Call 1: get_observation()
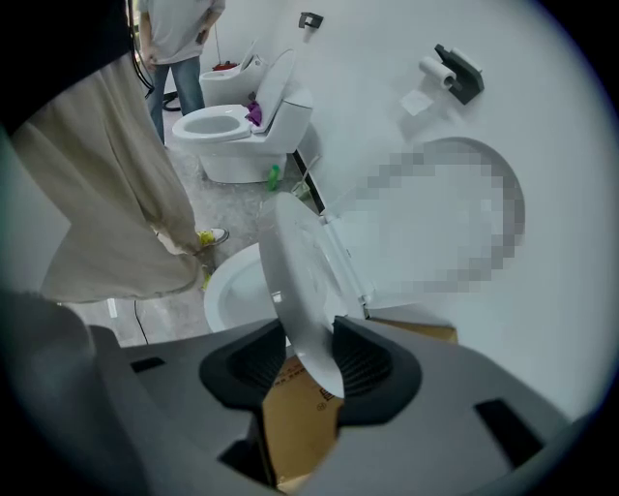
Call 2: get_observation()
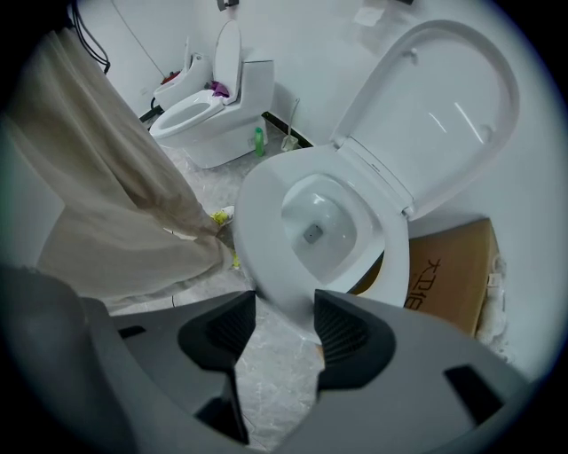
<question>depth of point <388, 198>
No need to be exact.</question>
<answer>0.35 m</answer>
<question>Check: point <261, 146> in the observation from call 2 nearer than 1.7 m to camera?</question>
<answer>yes</answer>
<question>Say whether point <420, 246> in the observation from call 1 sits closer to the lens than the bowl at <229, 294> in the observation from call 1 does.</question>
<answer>yes</answer>
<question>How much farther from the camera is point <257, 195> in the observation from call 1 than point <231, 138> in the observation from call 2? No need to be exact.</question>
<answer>0.22 m</answer>
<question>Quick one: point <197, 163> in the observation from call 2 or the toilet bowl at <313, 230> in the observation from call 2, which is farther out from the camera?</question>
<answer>point <197, 163> in the observation from call 2</answer>
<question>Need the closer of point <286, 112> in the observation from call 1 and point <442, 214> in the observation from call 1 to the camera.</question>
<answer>point <442, 214> in the observation from call 1</answer>
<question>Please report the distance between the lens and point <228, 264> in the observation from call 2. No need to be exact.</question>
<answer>0.57 m</answer>
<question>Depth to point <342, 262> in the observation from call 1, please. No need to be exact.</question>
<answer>0.49 m</answer>
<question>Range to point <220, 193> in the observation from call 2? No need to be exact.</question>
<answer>0.80 m</answer>
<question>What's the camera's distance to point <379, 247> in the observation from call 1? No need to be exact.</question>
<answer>0.43 m</answer>
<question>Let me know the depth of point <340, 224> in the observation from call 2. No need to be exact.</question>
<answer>0.49 m</answer>
